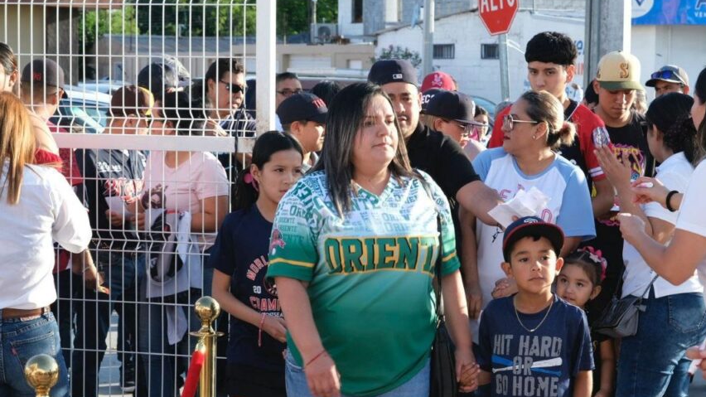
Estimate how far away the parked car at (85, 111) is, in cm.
611.3
